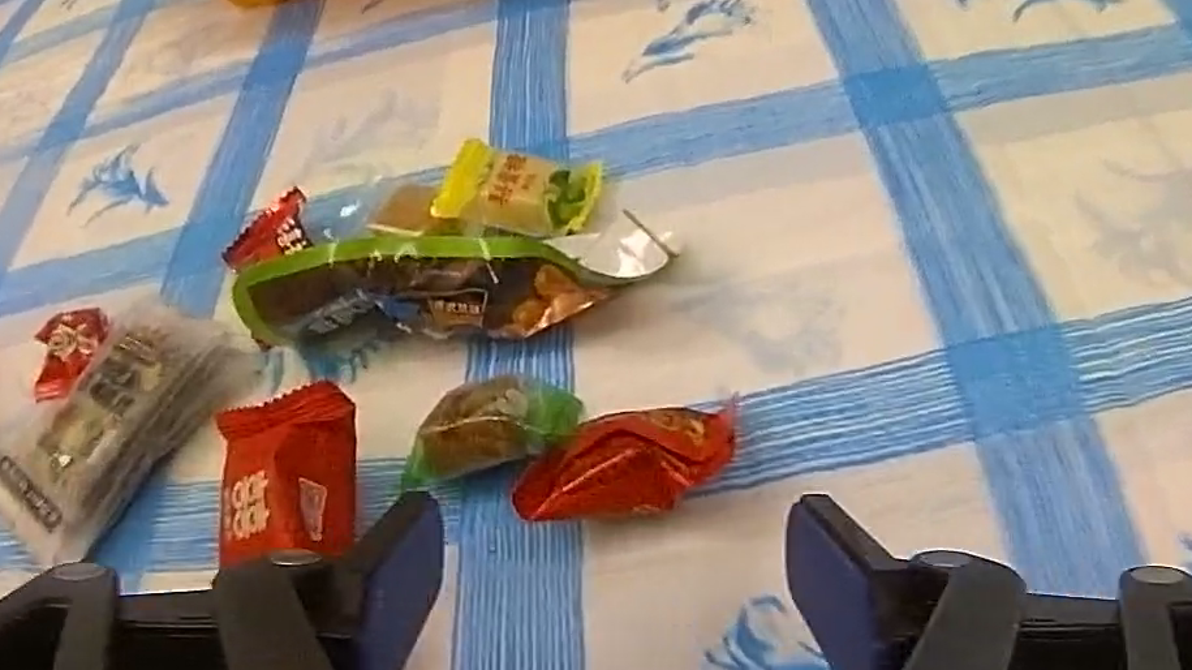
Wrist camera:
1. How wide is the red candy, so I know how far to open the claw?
0.022 m.
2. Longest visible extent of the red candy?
0.045 m.
